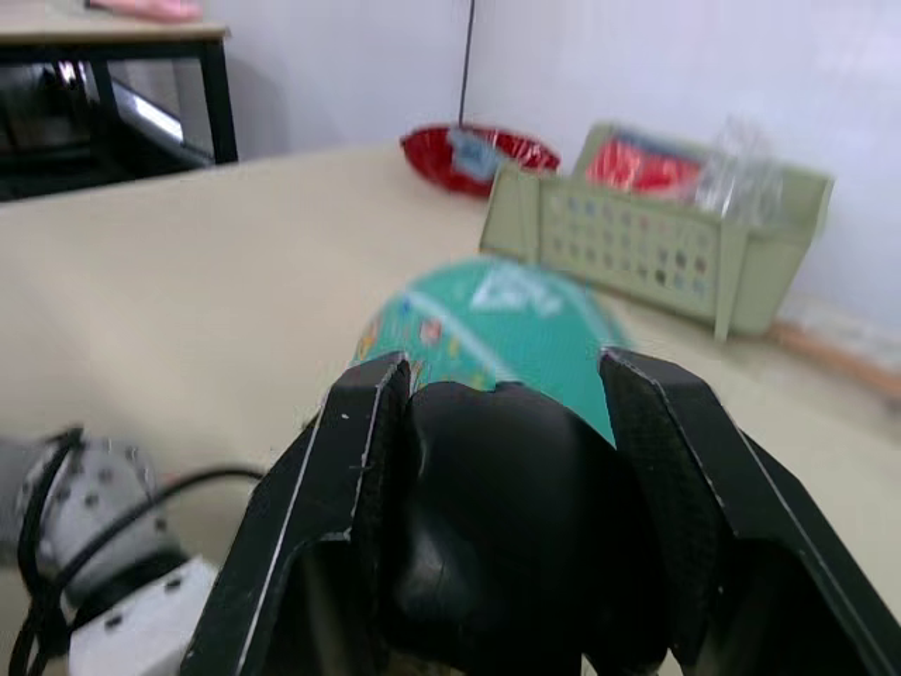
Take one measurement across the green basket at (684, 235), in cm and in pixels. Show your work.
True size ~ 29.1 cm
Edges: (492, 190), (799, 263)
Size in the image = sqrt((799 - 492)**2 + (263 - 190)**2) = 316 px
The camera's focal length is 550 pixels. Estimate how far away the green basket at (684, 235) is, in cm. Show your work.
Distance = focal length * true size / size in the image = 550 * 29.1 / 316 = 50.6 cm
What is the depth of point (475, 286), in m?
0.278
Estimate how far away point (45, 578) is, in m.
0.232
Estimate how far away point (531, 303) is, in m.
0.264
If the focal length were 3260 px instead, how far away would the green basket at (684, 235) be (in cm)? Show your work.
Distance = focal length * true size / size in the image = 3260 * 29.1 / 316 = 300.2 cm
